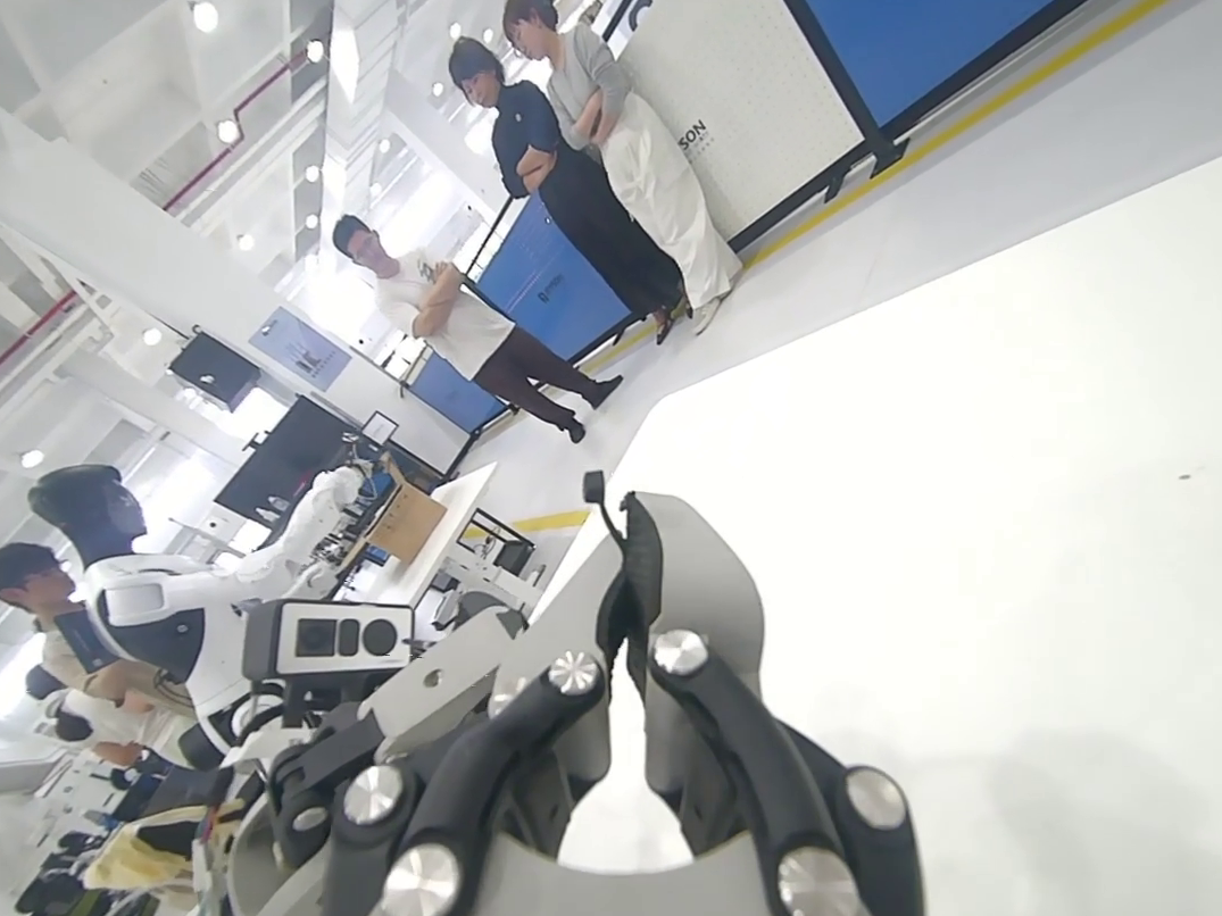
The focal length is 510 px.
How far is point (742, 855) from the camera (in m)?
0.07
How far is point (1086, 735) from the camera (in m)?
0.20
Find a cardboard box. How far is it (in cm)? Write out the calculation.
Position in the image: (410, 517)
Endpoints: (377, 547), (417, 489)
Size in pixels = sqrt((417 - 377)^2 + (547 - 489)^2) = 70 px
Actual size ≈ 22.1 cm
Distance = focal length * actual size / size in pixels = 510 * 22.1 / 70 = 161.0 cm
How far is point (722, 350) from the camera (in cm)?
229.2
